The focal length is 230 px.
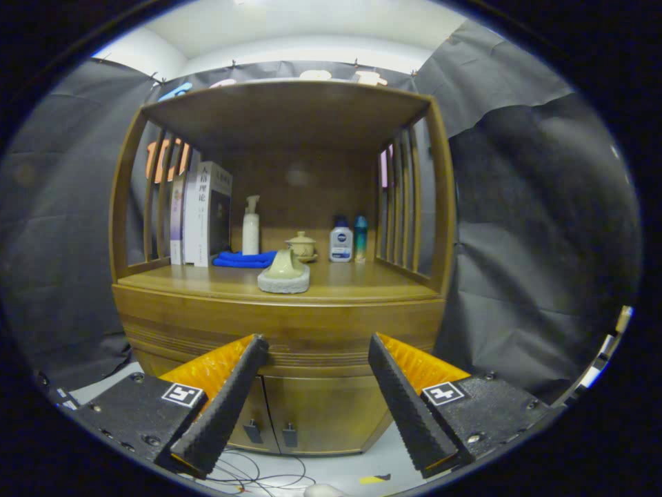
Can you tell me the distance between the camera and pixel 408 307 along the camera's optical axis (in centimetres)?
28.8

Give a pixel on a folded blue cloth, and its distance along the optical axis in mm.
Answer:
(241, 257), 470 mm

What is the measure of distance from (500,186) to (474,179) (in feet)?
0.508

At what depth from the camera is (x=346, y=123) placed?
1.433 ft

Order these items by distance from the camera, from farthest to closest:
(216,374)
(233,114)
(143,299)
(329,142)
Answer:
1. (329,142)
2. (233,114)
3. (143,299)
4. (216,374)

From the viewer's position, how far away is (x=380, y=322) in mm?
285

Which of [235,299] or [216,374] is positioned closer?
[216,374]

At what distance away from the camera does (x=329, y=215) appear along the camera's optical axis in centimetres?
63.0

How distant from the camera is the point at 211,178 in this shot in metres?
0.429

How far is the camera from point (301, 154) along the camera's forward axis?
1.991 feet

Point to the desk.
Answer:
(351, 280)

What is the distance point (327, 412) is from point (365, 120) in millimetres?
666

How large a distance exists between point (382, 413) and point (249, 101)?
73.6cm

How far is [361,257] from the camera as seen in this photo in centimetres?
62.7

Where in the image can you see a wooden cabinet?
(282, 324)

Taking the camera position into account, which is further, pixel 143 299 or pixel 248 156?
pixel 248 156

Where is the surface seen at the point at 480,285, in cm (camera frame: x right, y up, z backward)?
(60.7, -16.1, -75.4)

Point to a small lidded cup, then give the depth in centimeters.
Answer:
(302, 245), 55.2 centimeters

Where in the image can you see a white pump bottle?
(251, 227)

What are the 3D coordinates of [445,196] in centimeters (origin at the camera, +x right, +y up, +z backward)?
(16.9, 8.9, -29.6)

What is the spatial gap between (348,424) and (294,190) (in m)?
0.672

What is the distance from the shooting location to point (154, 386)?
0.056 metres
